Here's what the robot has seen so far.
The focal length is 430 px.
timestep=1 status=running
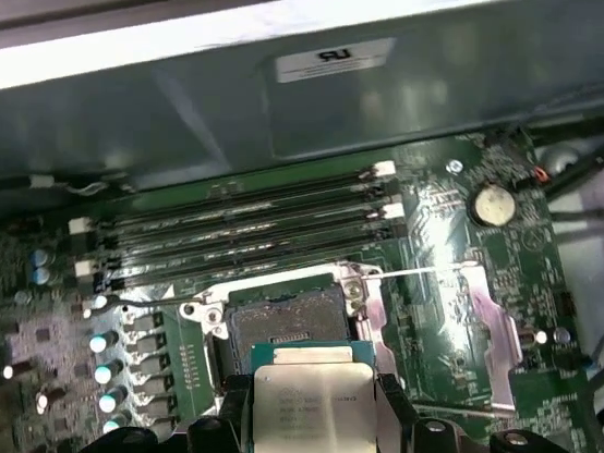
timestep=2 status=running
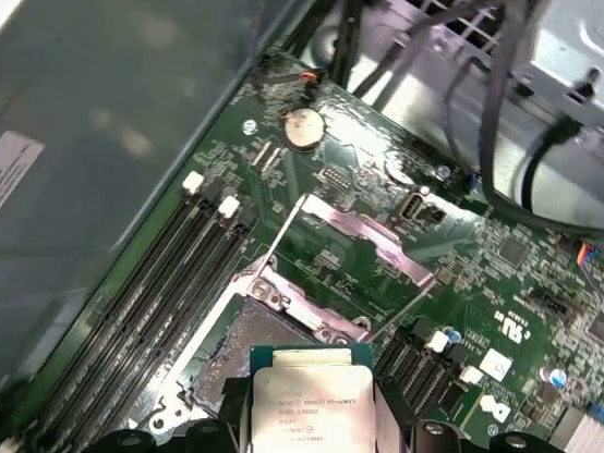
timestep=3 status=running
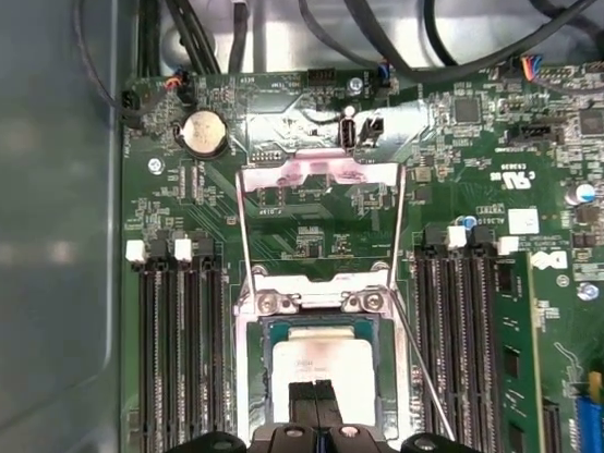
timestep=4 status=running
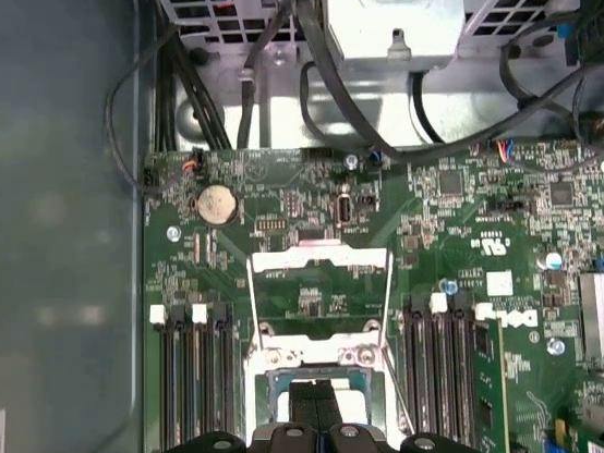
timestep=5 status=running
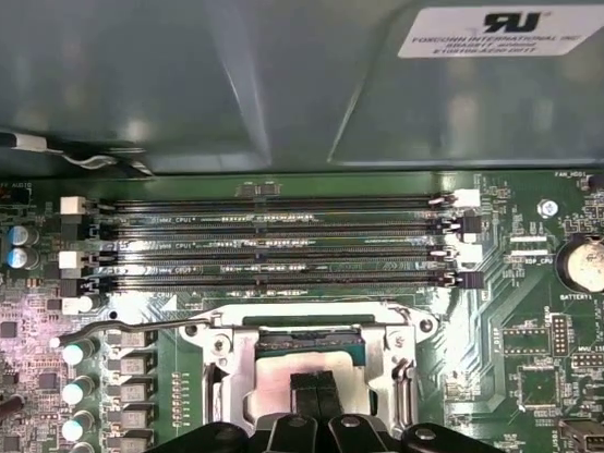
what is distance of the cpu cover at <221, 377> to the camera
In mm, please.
170 millimeters

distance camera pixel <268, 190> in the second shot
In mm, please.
218 millimeters

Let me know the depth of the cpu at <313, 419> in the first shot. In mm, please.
150 millimeters

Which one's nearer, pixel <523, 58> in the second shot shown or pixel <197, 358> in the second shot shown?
Pixel <523, 58> in the second shot shown

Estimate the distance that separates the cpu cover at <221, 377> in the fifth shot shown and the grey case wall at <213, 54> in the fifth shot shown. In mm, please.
130 millimeters

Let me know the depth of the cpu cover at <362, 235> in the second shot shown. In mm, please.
218 millimeters

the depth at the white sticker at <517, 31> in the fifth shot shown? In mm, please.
68 millimeters

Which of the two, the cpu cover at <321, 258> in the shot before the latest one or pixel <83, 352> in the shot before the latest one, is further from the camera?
The cpu cover at <321, 258> in the shot before the latest one

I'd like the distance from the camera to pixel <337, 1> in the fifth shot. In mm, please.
60 millimeters

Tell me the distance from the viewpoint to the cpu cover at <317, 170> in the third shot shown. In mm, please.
153 millimeters

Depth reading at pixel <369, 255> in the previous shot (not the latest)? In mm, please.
225 millimeters

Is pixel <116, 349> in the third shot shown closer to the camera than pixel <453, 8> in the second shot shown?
Yes

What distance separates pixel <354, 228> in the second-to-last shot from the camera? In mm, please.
227 millimeters

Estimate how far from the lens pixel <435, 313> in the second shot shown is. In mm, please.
218 millimeters

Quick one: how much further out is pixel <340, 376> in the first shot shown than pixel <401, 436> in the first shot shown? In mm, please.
41 millimeters

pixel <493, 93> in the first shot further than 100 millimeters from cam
Yes

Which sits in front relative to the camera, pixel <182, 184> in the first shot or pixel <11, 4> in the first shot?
Pixel <11, 4> in the first shot

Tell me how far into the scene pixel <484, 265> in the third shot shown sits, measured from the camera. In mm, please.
192 millimeters

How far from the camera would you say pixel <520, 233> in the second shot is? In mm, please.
223 millimeters

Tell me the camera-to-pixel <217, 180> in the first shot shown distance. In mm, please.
221 millimeters

